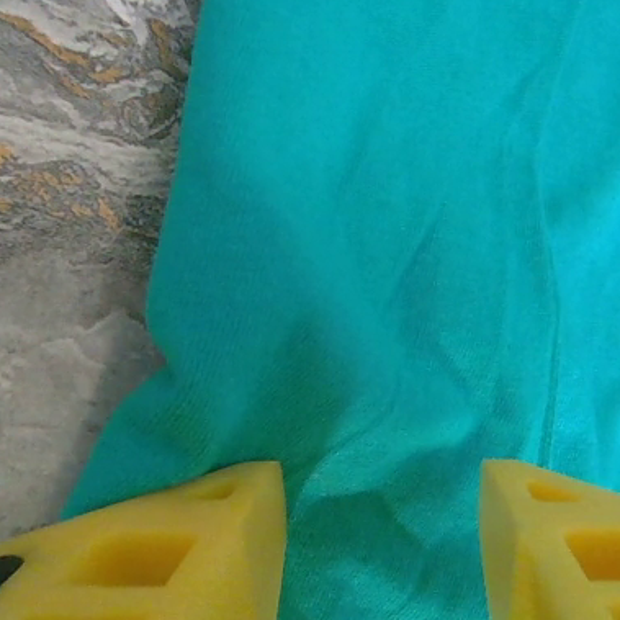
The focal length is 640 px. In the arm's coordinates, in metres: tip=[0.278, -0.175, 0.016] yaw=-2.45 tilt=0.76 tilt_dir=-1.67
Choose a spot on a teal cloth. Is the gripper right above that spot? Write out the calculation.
Teal cloth: at (501, 208)
Going straight down, the gripper lands at: (347, 481)
Gap right in the picture ≈ 0.033 m
Gap up in the picture ≈ 0.045 m
Picture right, in the arm's axes = (cos(yaw), sin(yaw)) = (cos(-2.45), sin(-2.45)) = (-0.770, -0.638)
Picture up, in the arm's axes = (-sin(yaw), cos(yaw)) = (0.638, -0.770)
Move = gap right × picture right + gap up × picture up = 0.033 × (-0.770, -0.638) + 0.045 × (0.638, -0.770) = (0.003, -0.056) m
Target = tip + move = (0.278, -0.175) + (0.003, -0.056) = (0.281, -0.231) m
Length of the move = √(0.003² + (-0.056)²) = 0.056 m
Lined up (within 0.02 m)? 0.056 ≥ 0.02, so no
